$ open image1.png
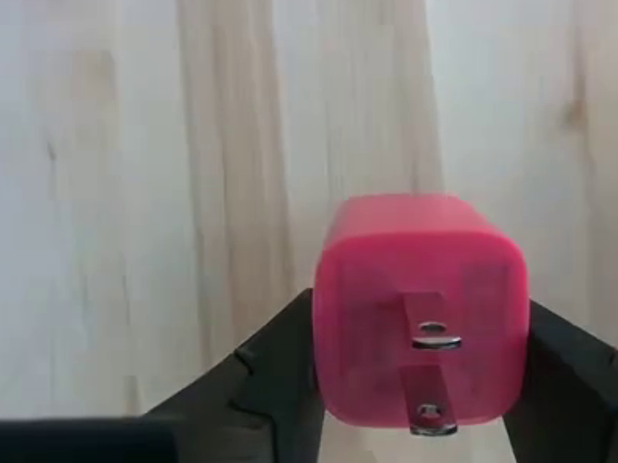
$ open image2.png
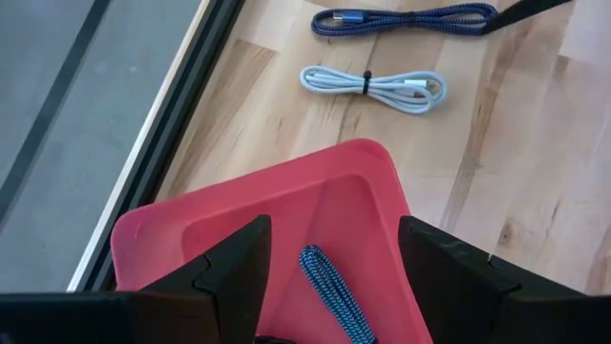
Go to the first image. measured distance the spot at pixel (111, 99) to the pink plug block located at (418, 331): 113 mm.
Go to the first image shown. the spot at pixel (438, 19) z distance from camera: 145 mm.
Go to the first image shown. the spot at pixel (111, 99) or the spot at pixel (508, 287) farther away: The spot at pixel (111, 99).
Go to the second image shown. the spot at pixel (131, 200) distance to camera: 255 mm.
